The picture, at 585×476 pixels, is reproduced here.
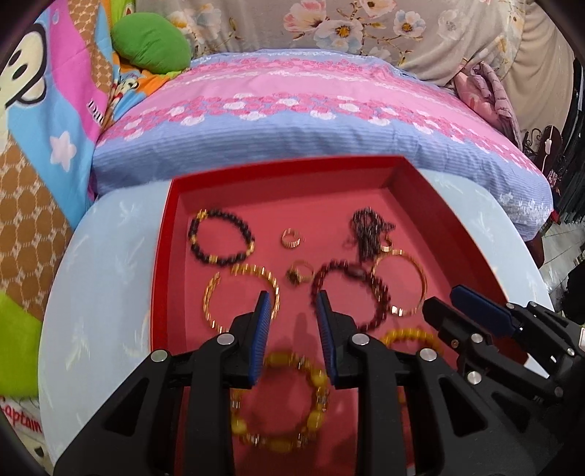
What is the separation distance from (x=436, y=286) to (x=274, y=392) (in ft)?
0.537

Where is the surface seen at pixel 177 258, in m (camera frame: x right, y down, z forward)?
(-0.091, 0.016, 0.162)

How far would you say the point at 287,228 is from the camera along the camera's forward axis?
0.681 ft

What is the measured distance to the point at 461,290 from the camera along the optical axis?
0.396ft

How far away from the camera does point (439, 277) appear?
179mm

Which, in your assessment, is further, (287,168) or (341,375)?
(287,168)

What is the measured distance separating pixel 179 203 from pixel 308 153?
7.39 inches

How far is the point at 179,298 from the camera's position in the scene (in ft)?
0.484

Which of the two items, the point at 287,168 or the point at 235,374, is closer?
the point at 235,374

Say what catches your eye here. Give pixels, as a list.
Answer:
- black bead bracelet (221, 238)

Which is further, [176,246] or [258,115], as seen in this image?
[258,115]

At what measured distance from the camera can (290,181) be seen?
0.701ft

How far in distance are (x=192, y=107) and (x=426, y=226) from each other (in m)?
0.390

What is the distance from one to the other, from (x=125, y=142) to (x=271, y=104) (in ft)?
0.806

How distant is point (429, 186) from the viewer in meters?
0.194

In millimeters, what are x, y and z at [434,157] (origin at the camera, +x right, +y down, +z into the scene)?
(239, -134, 307)

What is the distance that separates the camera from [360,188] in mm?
237

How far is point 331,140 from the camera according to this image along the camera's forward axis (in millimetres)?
288
